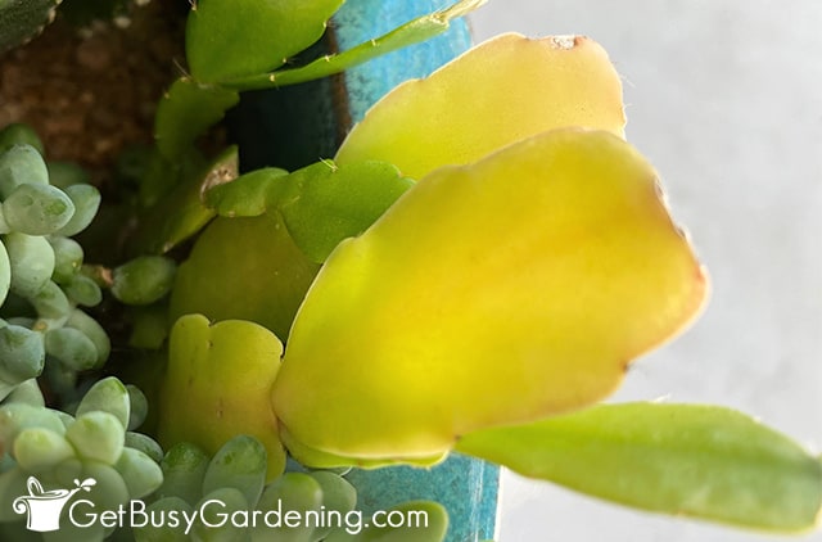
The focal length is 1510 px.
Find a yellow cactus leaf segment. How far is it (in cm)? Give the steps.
Pixel: (488, 299)
Endpoints: (276, 411), (665, 211)
Size in the image = √((665 − 276)² + (411 − 211)²) = 437 px
Actual size ≈ 4.8 cm
Depth = focal length × actual size / size in the image = 1510 × 4.8 / 437 = 16.6 cm
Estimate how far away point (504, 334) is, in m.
0.165
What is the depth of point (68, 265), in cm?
19.8
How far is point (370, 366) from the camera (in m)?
0.173
